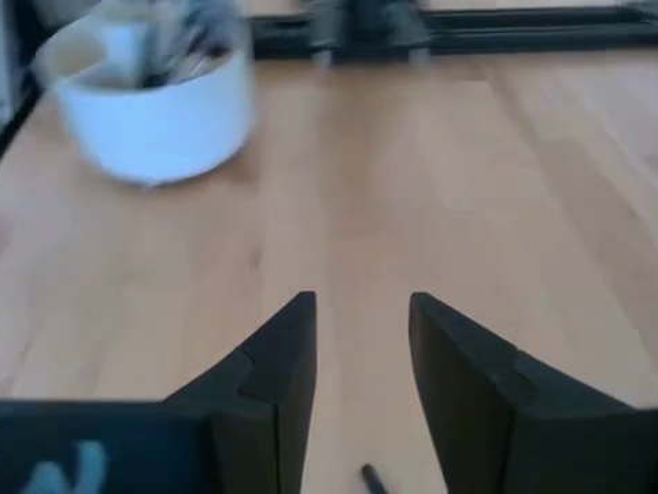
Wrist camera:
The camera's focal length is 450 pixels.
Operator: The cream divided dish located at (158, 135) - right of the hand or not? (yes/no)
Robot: no
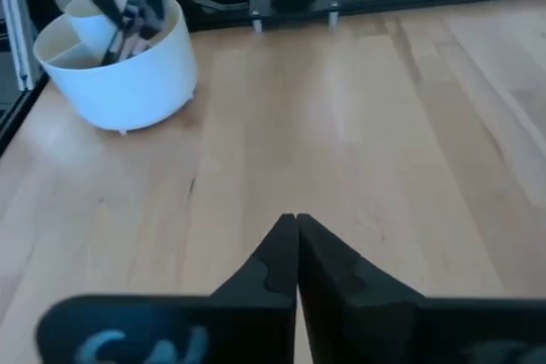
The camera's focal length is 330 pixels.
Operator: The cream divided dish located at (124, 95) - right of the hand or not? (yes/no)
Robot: no
